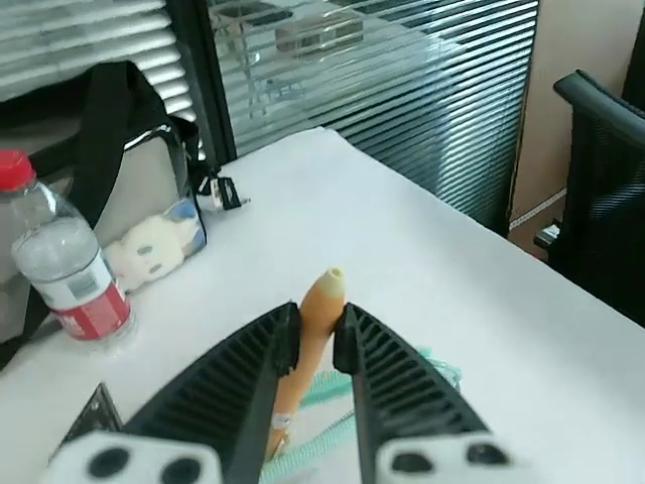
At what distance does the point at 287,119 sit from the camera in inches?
30.42

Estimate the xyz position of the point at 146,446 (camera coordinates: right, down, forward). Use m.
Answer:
(-0.028, 0.034, 0.075)

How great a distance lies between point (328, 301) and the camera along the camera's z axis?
132mm

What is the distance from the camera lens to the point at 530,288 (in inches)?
19.39

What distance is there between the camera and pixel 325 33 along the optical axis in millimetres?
732

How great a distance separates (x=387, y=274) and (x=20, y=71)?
458 millimetres

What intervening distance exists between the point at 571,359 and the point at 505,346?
0.060 m

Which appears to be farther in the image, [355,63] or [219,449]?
[355,63]

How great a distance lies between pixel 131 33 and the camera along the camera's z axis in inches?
21.60

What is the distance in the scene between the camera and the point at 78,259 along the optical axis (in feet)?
1.165

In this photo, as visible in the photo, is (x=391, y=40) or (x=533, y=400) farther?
(x=391, y=40)

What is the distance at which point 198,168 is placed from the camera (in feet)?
1.591

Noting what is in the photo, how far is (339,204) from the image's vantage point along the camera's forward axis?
1.939 feet

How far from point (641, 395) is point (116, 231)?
1.641 ft

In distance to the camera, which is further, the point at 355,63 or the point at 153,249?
the point at 355,63

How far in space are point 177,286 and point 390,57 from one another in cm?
59.8

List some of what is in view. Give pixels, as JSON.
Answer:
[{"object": "orange pen", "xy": [325, 290]}]

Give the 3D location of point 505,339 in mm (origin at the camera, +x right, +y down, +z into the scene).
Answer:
(186, 102, 452)
